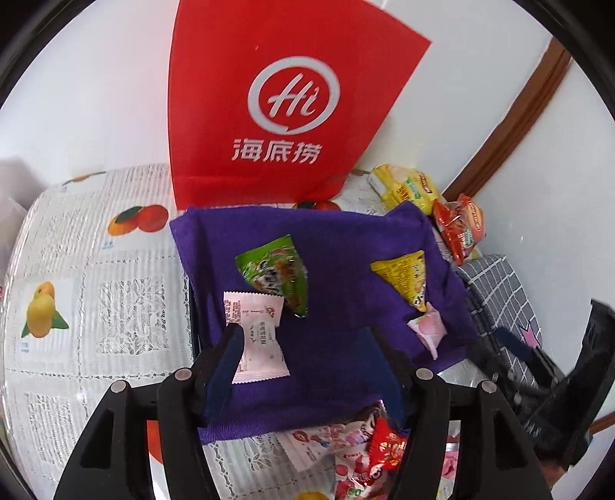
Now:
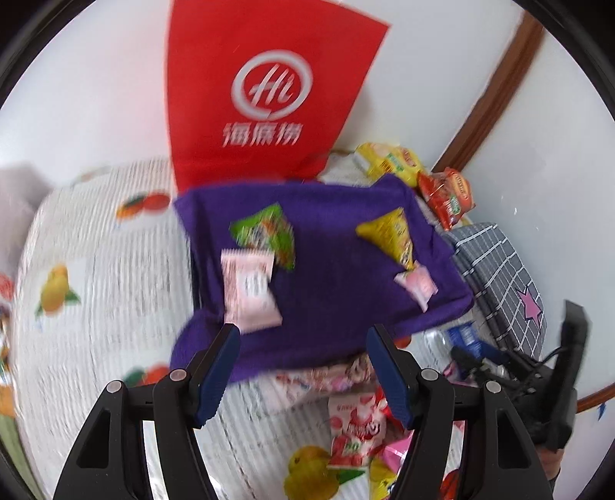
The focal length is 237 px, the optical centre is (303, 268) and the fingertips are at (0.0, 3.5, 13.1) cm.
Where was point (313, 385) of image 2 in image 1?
[331, 442]
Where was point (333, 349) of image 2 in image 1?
[344, 403]
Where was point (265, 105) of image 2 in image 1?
[283, 119]
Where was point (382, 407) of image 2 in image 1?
[386, 453]
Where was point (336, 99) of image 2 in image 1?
[362, 118]
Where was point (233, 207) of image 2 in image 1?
[238, 236]
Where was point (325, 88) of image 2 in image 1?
[352, 105]
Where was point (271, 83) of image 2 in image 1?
[293, 95]
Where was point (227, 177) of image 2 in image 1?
[234, 196]
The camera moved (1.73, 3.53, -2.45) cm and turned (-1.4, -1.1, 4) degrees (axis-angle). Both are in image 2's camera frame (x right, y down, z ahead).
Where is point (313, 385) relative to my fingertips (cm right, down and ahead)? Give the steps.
In image 1: (331, 442)
Lens distortion: too large to triangulate
Estimated depth ≈ 16.9 cm
Right of the camera ≈ 0.8 cm
Down from the camera ≈ 9.1 cm
Offset = (right, down, depth) − fingertips = (0.8, 9.1, 16.9) − (0.0, 3.5, 13.1) = (0.8, 5.6, 3.8) cm
Is that point where the fingertips would close? no
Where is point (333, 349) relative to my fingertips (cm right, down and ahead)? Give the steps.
In image 1: (344, 403)
Lens distortion: too large to triangulate
Estimated depth ≈ 18.9 cm
Right of the camera ≈ 2.5 cm
Down from the camera ≈ 6.8 cm
Offset = (right, down, depth) − fingertips = (2.5, 6.8, 18.9) − (0.0, 3.5, 13.1) = (2.5, 3.3, 5.8) cm
Is that point where the fingertips would close? no
